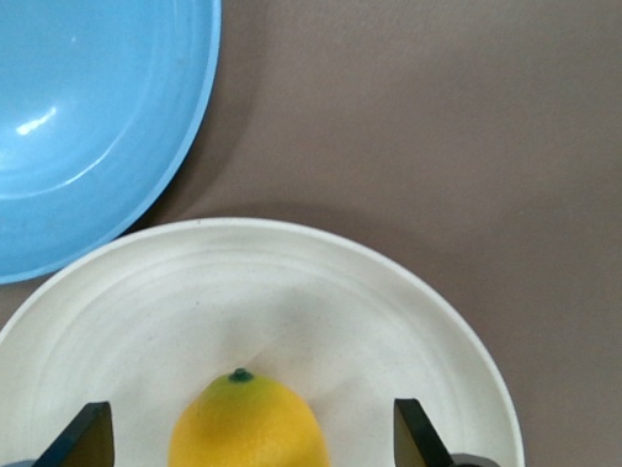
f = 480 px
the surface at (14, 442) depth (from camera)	196 millimeters
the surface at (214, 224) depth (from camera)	170 millimeters
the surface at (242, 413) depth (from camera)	165 millimeters
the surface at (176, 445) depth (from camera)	167 millimeters
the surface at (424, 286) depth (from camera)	178 millimeters
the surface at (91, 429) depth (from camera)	129 millimeters
